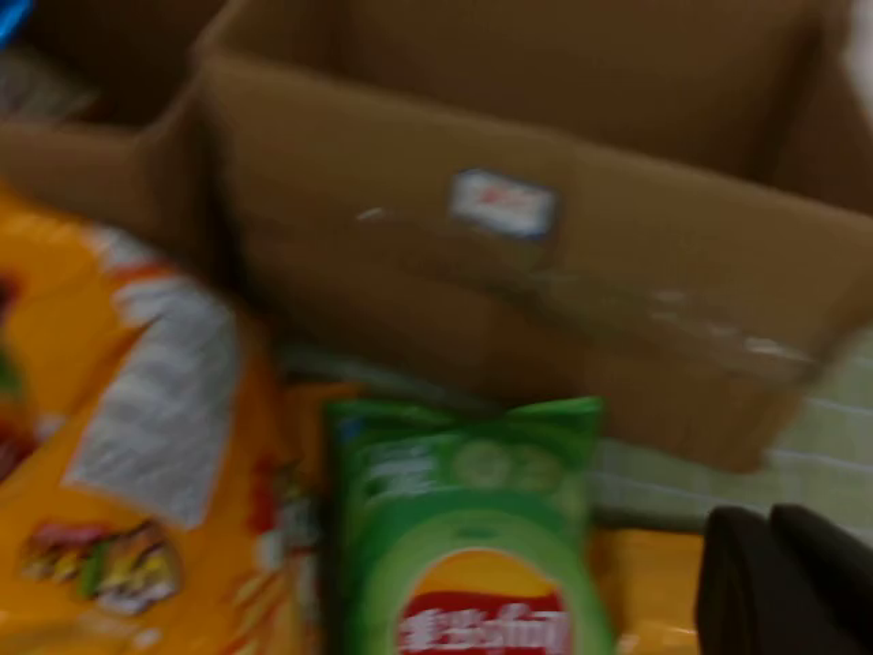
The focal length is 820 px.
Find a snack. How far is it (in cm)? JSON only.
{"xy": [465, 515], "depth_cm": 34.5}
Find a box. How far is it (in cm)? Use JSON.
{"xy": [505, 198], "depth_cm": 32.0}
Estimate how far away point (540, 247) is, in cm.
33.7
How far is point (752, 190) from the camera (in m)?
0.285
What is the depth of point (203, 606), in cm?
29.3
